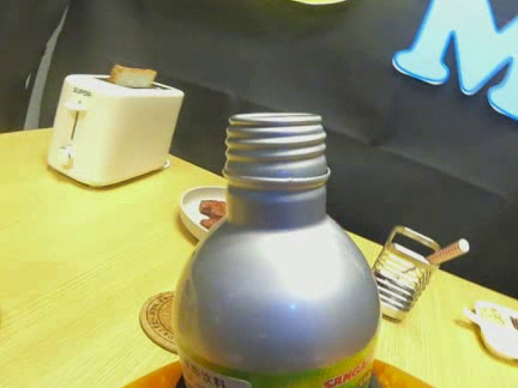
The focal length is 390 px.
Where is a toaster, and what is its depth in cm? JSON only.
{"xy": [116, 120], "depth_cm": 52.4}
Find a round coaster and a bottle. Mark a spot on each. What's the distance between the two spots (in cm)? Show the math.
Round coaster: pixel (158, 305), depth ≈ 35.1 cm
Bottle: pixel (276, 303), depth ≈ 9.2 cm
Difference in the image plane ≈ 13.8 cm
Depth difference = 35.1 − 9.2 = 25.9 cm
Total distance = √(difference in the image plane² + depth difference²) = √(13.8² + 25.9²) = 29.3 cm
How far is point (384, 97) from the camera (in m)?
0.70
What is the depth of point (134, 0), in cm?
83.0
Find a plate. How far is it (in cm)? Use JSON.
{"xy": [212, 192], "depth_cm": 62.2}
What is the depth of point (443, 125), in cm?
67.1
